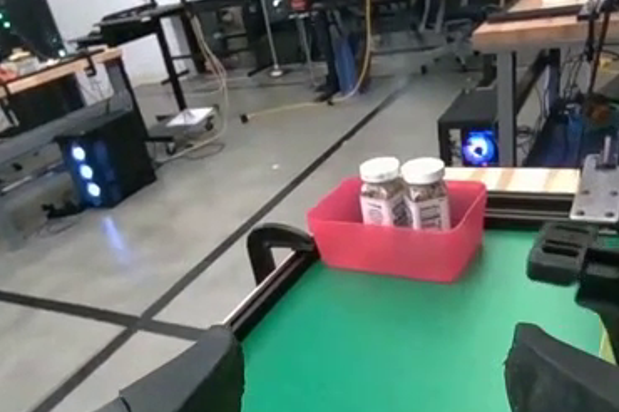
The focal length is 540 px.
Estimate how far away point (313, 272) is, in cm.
68.5
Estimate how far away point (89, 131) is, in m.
3.49
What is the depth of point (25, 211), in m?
3.92
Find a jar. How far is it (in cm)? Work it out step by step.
Position in the image: (435, 195)
Opposite edges: (406, 197), (448, 192)
Span in pixels = √((448 − 406)² + (197 − 192)²) = 42 px
Actual span ≈ 5.0 cm
Distance = focal length × actual span ÷ span in pixels = 540 × 5.0 ÷ 42 = 64.3 cm
